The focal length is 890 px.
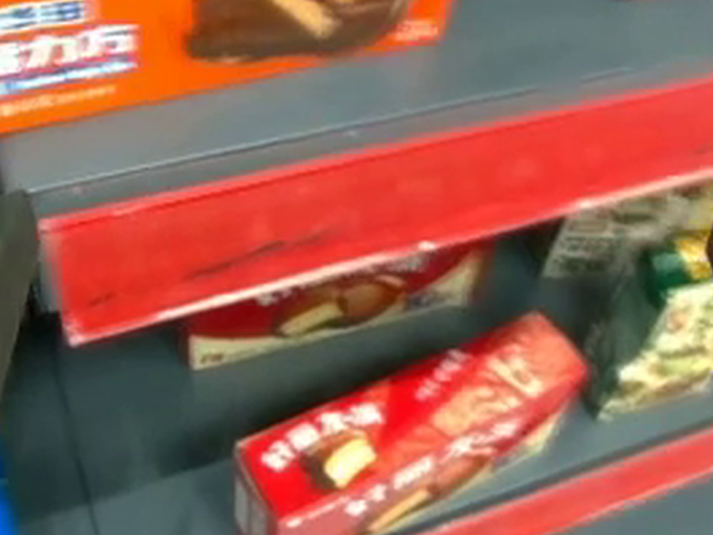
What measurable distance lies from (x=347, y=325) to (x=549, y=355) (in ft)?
0.570

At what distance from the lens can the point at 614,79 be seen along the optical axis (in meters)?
0.305

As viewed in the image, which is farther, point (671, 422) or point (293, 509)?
point (671, 422)

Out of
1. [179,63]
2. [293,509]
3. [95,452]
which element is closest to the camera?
[179,63]

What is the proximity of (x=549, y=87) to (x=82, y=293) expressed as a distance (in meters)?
0.165

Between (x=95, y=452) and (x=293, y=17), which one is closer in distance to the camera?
(x=293, y=17)

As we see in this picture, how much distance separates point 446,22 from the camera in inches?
12.17

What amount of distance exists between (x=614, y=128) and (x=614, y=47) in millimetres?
29

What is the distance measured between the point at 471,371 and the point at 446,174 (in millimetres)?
294

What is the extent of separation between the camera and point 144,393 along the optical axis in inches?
25.29

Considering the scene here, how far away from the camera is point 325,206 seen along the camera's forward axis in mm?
278

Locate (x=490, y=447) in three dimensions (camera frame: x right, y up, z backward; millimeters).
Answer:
(86, -116, -581)

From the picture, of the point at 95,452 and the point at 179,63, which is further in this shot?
the point at 95,452

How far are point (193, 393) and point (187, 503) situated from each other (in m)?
0.084

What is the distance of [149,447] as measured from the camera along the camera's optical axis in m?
0.618

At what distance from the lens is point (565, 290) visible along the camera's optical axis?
74.7 centimetres

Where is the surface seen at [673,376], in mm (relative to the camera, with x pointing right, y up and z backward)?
(231, -79, -658)

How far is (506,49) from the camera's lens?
0.998 ft

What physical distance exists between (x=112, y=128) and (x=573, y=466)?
47.8 cm

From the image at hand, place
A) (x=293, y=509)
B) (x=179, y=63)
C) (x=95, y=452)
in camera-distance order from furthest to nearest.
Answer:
1. (x=95, y=452)
2. (x=293, y=509)
3. (x=179, y=63)

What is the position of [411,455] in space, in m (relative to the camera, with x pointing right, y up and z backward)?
(0.032, -0.111, -0.529)

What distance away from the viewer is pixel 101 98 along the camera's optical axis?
0.260m

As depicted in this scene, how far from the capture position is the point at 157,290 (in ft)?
0.874
